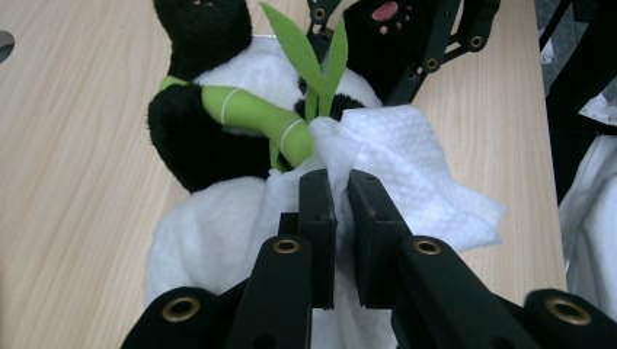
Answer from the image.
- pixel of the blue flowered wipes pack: Blue flowered wipes pack not found
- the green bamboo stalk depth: 15 centimeters
